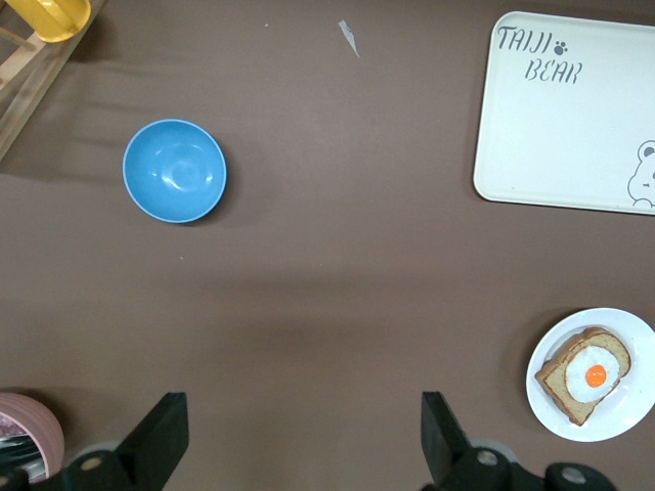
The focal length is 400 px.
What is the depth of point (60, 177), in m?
0.565
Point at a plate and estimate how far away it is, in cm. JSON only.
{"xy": [628, 403], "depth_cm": 64.0}
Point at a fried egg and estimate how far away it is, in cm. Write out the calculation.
Pixel: (592, 370)
Edge pixels: (571, 394), (611, 354)
Size in pixels = √((611 − 571)² + (394 − 354)²) = 57 px
Actual size ≈ 9.0 cm
Distance from the camera = focal length × actual size ÷ size in pixels = 400 × 9.0 ÷ 57 = 63.2 cm
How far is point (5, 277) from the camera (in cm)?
58.2
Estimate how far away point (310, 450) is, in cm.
64.3
